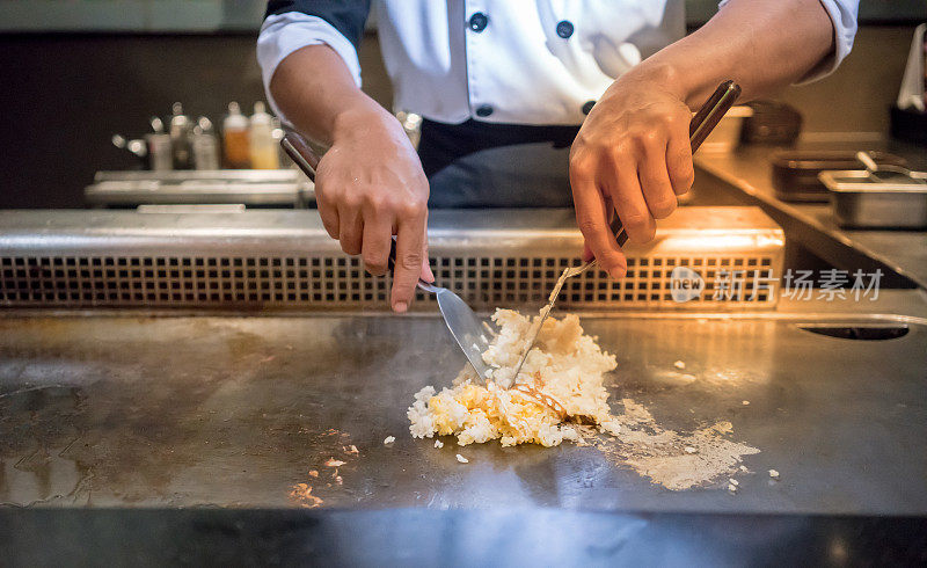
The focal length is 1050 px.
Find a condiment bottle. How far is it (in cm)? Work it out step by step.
Location: (263, 140)
Edge pixels: (257, 101), (267, 168)
Apparent span = √((267 - 257)² + (168 - 101)²) = 68 px
Actual span ≈ 12.8 cm
Distance from the camera = focal length × actual span / apparent span = 1050 × 12.8 / 68 = 197.6 cm
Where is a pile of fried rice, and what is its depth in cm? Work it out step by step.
Location: (526, 395)
Edge pixels: (410, 421), (614, 363)
Apparent span = √((614 - 410)² + (421 - 363)²) = 212 px
Actual span ≈ 16.4 cm
Distance from the camera = focal length × actual span / apparent span = 1050 × 16.4 / 212 = 81.2 cm
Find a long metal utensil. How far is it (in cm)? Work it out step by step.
Location: (618, 230)
Edge pixels: (513, 380), (736, 84)
Apparent span = √((736 - 513)² + (380 - 84)²) = 371 px
Actual span ≈ 26.9 cm
Distance from the camera = focal length × actual span / apparent span = 1050 × 26.9 / 371 = 76.1 cm
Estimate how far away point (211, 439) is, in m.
0.785
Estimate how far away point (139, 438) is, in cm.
78.5
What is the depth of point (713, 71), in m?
0.821
